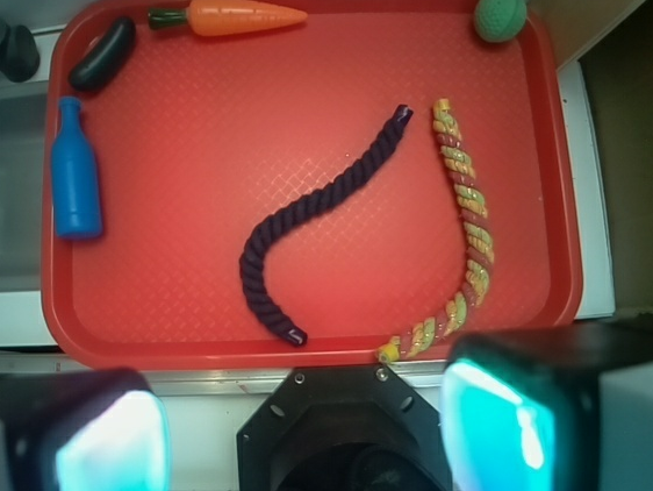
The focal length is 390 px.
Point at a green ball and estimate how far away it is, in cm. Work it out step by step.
Pixel: (500, 15)
Edges: (474, 15), (526, 15)
Span in pixels = 526 - 474 = 52 px
True span ≈ 4.2 cm
Distance = focal length * true span / span in pixels = 390 * 4.2 / 52 = 31.5 cm
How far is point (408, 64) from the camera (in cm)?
31.0
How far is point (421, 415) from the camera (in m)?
0.259
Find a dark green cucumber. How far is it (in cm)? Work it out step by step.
Pixel: (103, 52)
Edges: (77, 91), (134, 25)
Span in pixels = sqrt((134 - 77)^2 + (91 - 25)^2) = 87 px
True span ≈ 7.1 cm
Distance = focal length * true span / span in pixels = 390 * 7.1 / 87 = 31.8 cm
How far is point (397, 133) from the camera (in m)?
0.293
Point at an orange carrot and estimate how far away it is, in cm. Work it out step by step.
Pixel: (239, 18)
Edges: (149, 16), (306, 16)
Span in pixels = 306 - 149 = 157 px
True span ≈ 12.7 cm
Distance = focal length * true span / span in pixels = 390 * 12.7 / 157 = 31.5 cm
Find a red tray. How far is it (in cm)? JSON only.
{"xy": [187, 308], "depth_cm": 29.1}
